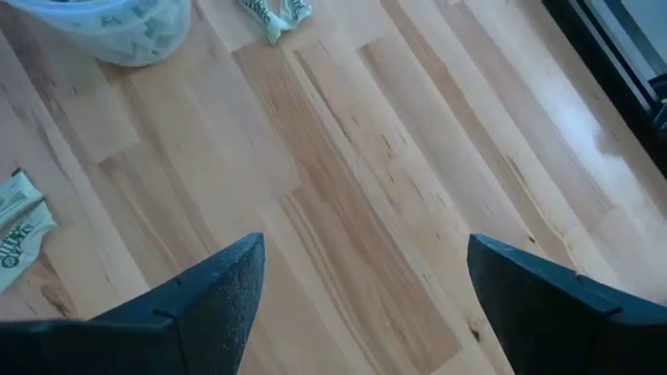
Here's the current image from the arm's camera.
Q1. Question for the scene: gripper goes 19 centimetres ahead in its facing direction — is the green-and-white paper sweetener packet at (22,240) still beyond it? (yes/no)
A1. no

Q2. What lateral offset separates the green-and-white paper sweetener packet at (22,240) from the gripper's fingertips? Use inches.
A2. left 8.6 inches

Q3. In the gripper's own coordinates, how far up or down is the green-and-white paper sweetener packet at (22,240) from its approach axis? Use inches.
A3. down 2.1 inches

